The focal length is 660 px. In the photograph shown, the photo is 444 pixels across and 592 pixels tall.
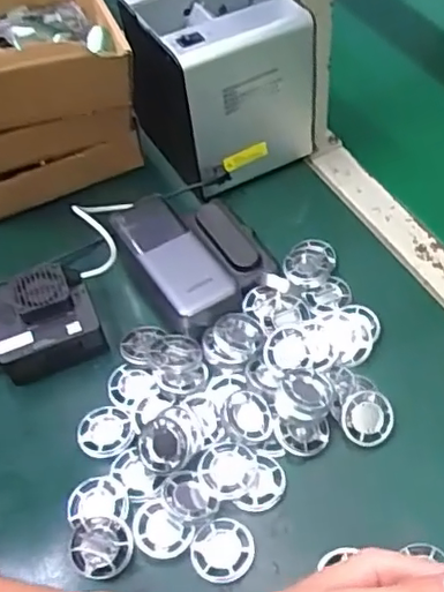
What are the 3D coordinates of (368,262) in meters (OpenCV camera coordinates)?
(0.126, -0.028, 0.556)

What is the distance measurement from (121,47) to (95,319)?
219 mm

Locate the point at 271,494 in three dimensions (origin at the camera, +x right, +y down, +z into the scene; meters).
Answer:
(0.034, 0.134, 0.437)

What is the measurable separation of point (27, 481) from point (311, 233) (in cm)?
30.8

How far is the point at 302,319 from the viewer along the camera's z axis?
49.4 centimetres

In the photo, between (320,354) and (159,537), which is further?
(320,354)

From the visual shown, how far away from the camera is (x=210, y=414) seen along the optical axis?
461 mm

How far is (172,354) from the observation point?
1.615 ft

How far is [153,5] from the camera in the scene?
1.939 ft

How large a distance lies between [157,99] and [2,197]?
0.163m

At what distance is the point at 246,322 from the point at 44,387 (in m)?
0.161

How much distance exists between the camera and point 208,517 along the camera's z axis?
428 millimetres

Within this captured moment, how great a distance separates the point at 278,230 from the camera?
0.586m

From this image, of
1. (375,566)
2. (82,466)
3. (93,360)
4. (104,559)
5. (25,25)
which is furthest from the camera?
(25,25)

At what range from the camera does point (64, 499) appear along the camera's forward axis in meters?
0.458

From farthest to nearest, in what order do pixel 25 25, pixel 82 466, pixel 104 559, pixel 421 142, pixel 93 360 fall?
pixel 421 142
pixel 25 25
pixel 93 360
pixel 82 466
pixel 104 559

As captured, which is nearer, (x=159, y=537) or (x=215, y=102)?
(x=159, y=537)

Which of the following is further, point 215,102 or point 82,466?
point 215,102

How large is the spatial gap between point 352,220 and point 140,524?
1.055ft

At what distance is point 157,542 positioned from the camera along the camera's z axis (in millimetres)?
423

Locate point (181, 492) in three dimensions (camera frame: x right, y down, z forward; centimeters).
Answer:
(-2.6, 13.1, 43.8)

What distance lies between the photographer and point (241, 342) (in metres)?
0.487

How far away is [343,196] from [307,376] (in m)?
0.218
